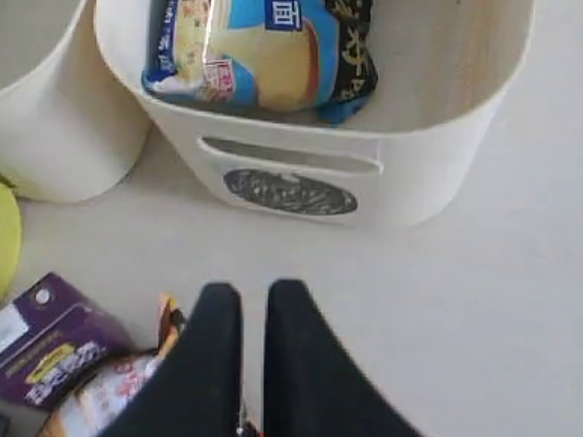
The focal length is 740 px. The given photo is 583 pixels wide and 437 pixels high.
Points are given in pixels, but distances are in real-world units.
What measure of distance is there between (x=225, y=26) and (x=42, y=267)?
0.179 metres

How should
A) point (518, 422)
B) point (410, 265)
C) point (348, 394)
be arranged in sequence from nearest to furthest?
point (348, 394), point (518, 422), point (410, 265)

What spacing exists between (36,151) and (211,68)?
0.294 feet

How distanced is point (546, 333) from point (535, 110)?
0.403ft

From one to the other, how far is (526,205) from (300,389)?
0.339 m

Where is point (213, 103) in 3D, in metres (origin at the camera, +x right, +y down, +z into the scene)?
(-0.040, -0.059, 0.376)

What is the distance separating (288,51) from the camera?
14.37 inches

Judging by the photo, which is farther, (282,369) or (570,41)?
(570,41)

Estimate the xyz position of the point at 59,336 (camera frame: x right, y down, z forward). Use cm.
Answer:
(-9.9, 5.0, 32.3)

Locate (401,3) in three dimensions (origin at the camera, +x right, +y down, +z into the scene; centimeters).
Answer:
(6.8, -13.1, 44.7)

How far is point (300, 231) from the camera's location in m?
0.412

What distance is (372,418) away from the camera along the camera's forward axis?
82 millimetres

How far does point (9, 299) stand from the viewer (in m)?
0.418

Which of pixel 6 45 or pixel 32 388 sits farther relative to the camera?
pixel 6 45

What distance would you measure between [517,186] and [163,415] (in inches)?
13.97

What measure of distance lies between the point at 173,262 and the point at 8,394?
0.386 feet

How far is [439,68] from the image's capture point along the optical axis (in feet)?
1.408

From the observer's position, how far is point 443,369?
1.245ft

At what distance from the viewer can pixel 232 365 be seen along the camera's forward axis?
0.093m

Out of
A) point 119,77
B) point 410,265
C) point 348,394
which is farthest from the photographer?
point 410,265

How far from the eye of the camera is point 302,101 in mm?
380

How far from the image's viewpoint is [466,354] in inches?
14.97
